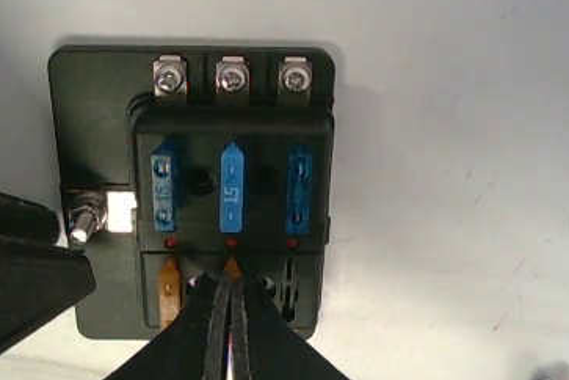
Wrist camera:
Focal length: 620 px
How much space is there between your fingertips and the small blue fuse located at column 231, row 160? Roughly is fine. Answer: 3 centimeters, roughly.
